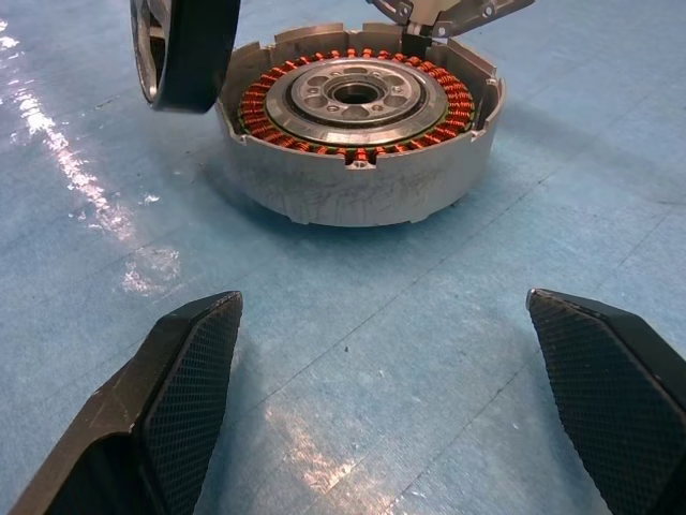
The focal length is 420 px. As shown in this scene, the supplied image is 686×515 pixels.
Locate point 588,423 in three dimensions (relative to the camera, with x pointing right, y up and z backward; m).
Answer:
(0.046, -0.030, -0.077)

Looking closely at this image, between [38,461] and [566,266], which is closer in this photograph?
[38,461]

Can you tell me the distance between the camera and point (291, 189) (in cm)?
12.0

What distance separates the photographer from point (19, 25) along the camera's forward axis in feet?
0.892

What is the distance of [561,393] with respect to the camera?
0.280ft

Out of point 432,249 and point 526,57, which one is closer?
point 432,249

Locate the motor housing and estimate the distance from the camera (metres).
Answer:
[360,133], 0.126 metres

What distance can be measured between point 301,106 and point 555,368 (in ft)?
0.340

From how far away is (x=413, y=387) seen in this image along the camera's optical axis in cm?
10.6

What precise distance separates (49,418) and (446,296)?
0.108m

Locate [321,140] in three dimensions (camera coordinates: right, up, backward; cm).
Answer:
(-0.5, 3.5, -12.6)

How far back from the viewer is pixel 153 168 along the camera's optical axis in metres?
0.166

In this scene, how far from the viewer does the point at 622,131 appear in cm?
17.5

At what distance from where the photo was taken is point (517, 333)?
11.5 cm

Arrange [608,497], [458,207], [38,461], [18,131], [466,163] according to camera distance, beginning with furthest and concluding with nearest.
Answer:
[18,131]
[458,207]
[466,163]
[38,461]
[608,497]

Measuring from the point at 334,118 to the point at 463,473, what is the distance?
0.103m

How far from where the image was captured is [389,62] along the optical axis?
0.514 feet

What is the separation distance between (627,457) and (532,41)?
23.3cm
